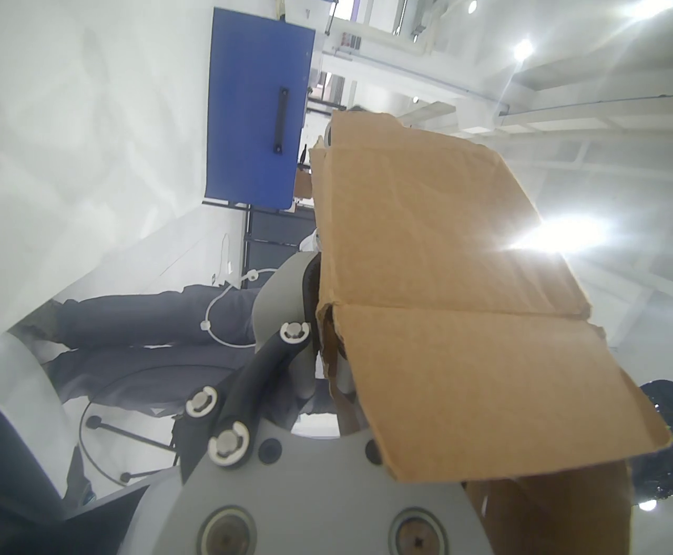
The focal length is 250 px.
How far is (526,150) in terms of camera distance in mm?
4620

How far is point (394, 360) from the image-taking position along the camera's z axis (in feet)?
0.212

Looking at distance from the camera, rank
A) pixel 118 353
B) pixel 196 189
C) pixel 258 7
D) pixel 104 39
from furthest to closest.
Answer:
pixel 258 7, pixel 118 353, pixel 196 189, pixel 104 39

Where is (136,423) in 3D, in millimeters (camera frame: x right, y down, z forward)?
(-1119, 860, 1412)

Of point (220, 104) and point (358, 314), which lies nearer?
point (358, 314)

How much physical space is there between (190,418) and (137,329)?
94.7 centimetres

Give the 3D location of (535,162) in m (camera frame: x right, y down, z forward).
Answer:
(3.850, -2.117, 4.407)

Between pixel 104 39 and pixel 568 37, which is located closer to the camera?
pixel 104 39

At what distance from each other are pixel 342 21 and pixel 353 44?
42.3 centimetres

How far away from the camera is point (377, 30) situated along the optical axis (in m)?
4.555

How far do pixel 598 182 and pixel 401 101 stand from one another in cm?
441.1

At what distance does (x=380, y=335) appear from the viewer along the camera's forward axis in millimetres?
68

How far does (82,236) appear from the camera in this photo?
211 millimetres

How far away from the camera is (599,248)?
3369 mm

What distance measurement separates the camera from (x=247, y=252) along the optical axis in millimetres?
4246

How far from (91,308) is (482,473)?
3.690 ft

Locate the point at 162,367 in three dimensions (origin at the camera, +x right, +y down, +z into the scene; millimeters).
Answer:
(-484, 266, 724)

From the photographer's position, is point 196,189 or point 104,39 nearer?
point 104,39

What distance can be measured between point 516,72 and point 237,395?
6923 mm

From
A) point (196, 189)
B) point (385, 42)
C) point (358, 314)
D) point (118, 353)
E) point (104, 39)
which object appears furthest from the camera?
point (385, 42)

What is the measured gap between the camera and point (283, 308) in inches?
3.89

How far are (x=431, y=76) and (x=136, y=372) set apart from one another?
6.609 meters

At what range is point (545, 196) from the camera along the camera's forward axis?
4271 mm
